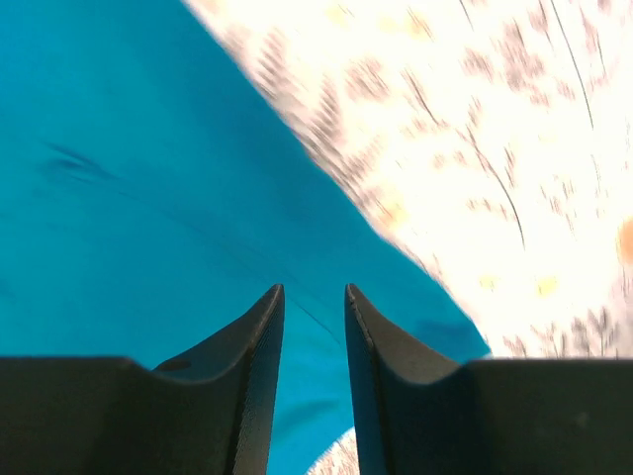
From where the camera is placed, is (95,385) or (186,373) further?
(186,373)

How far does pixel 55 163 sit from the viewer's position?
7.69 inches

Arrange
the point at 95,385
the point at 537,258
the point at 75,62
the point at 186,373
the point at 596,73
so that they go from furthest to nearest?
the point at 537,258
the point at 596,73
the point at 75,62
the point at 186,373
the point at 95,385

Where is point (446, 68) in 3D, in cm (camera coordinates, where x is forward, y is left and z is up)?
(19.7, -6.6, 8.8)

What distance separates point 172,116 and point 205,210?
5.0 centimetres

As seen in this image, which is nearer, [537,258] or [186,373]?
[186,373]

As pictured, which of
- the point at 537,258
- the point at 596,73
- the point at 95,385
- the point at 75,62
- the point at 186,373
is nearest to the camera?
the point at 95,385

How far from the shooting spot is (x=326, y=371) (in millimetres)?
256

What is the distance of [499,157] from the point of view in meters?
0.215

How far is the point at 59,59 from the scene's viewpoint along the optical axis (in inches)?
7.06

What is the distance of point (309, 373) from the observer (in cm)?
25.5

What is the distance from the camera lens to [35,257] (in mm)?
213

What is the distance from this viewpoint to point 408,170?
21.5 cm

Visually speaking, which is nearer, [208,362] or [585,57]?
[208,362]

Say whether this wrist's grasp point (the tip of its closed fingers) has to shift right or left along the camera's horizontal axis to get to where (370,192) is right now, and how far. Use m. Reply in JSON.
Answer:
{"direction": "right", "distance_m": 0.031}

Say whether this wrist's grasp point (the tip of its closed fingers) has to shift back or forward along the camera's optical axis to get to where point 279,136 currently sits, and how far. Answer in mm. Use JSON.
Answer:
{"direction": "forward", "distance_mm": 51}

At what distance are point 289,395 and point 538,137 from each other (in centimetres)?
21.8

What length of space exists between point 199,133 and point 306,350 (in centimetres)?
14.5

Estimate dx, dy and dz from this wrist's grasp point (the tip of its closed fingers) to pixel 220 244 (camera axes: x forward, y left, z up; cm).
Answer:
(6.7, 5.2, 1.7)

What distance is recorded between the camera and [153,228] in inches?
8.24

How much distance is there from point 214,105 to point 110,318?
0.139 meters

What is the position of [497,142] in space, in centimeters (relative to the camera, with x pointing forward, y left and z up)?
(21.2, -10.0, 5.4)

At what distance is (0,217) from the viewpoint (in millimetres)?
204

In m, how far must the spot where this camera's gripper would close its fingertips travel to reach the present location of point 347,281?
0.085

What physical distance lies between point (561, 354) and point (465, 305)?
0.283 ft

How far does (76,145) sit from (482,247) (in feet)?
0.755

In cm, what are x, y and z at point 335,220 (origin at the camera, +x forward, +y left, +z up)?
(21.8, -1.1, 1.2)
